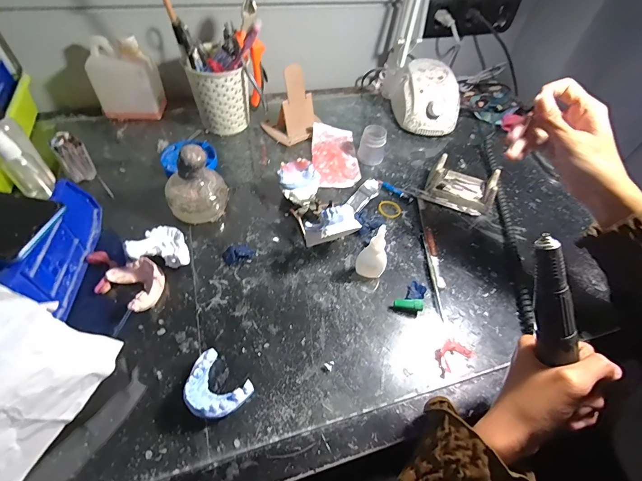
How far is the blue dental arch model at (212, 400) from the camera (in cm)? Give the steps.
Endpoints: (195, 361), (243, 404)
Real span ≈ 6.1 cm
Span in pixels = √((243 − 195)² + (404 − 361)²) = 64 px
Focal length ≈ 330 px
Depth = focal length × real span / span in pixels = 330 × 6.1 / 64 = 31.5 cm
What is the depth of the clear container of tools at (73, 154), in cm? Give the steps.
Endpoints: (58, 131), (86, 180)
Real span ≈ 8.1 cm
Span in pixels = √((86 − 58)² + (180 − 131)²) = 56 px
Depth = focal length × real span / span in pixels = 330 × 8.1 / 56 = 47.7 cm
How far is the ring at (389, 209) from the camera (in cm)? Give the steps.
Endpoints: (377, 209), (402, 209)
Real span ≈ 3.7 cm
Span in pixels = 402 − 377 = 25 px
Depth = focal length × real span / span in pixels = 330 × 3.7 / 25 = 48.8 cm
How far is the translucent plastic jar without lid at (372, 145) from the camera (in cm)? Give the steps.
Endpoints: (377, 124), (368, 165)
Real span ≈ 7.0 cm
Span in pixels = √((377 − 368)² + (165 − 124)²) = 42 px
Depth = focal length × real span / span in pixels = 330 × 7.0 / 42 = 55.0 cm
